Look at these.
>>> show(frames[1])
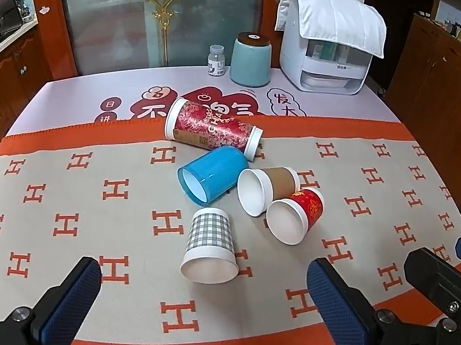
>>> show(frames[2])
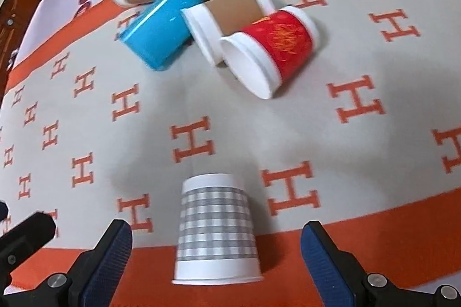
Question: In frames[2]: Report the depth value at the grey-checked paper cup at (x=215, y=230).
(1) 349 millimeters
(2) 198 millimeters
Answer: (2) 198 millimeters

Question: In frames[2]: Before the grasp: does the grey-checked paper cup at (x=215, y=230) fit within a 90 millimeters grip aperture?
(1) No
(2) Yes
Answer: (2) Yes

